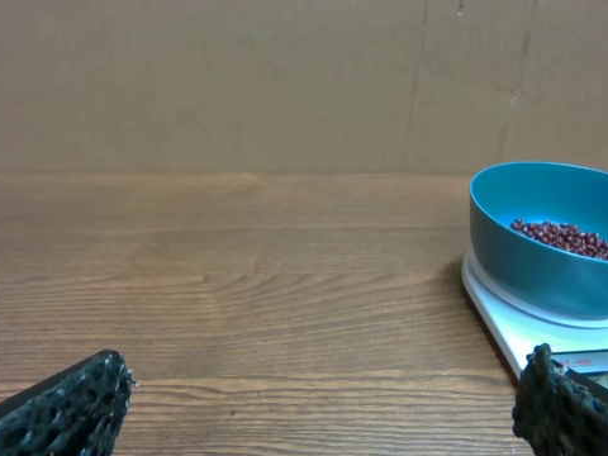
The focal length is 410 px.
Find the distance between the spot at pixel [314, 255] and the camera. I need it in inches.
17.0 inches
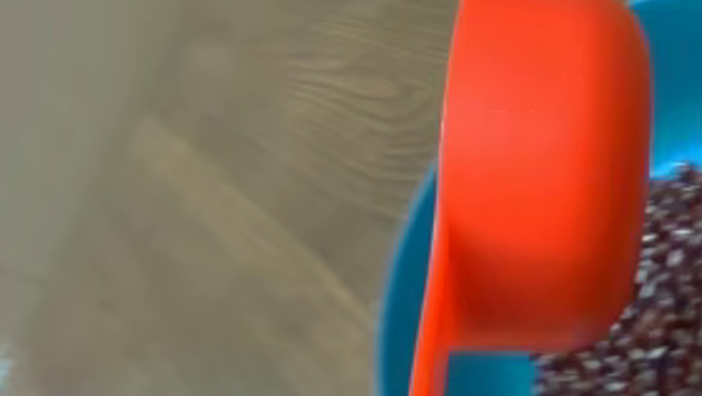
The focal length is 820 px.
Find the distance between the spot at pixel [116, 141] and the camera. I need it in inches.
37.5 inches
